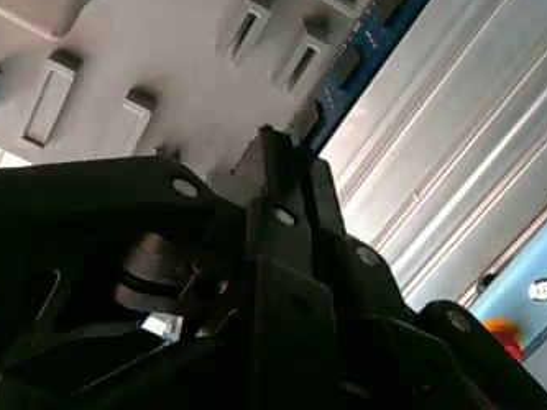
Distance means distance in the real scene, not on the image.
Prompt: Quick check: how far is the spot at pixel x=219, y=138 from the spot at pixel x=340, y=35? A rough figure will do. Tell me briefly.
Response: I'd say 9 cm.

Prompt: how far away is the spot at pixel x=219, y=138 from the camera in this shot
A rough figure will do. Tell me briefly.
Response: Roughly 39 cm.

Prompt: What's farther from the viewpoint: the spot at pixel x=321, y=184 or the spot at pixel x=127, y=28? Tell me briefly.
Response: The spot at pixel x=127, y=28 is more distant.

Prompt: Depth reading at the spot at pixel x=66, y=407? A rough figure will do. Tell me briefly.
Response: About 7 cm from the camera.

